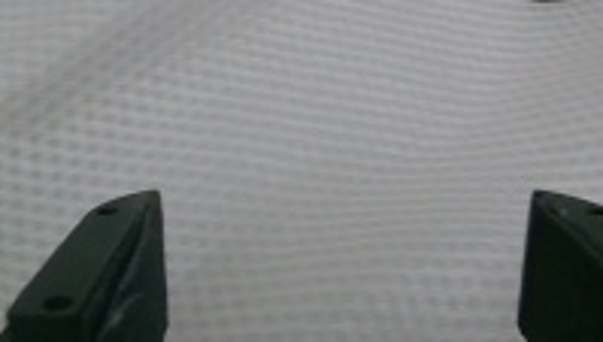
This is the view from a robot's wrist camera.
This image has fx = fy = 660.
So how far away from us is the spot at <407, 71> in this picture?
19.1 cm.
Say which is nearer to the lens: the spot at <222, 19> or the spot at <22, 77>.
The spot at <22, 77>.
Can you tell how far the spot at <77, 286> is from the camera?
7.2 cm.
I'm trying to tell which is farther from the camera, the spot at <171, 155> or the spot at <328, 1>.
The spot at <328, 1>.
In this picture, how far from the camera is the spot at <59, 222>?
14.0 cm.
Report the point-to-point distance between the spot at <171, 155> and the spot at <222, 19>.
4.5 cm.
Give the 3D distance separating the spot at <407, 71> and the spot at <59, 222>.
10.5 cm.
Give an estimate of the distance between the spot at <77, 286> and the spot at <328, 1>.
14.1 cm.
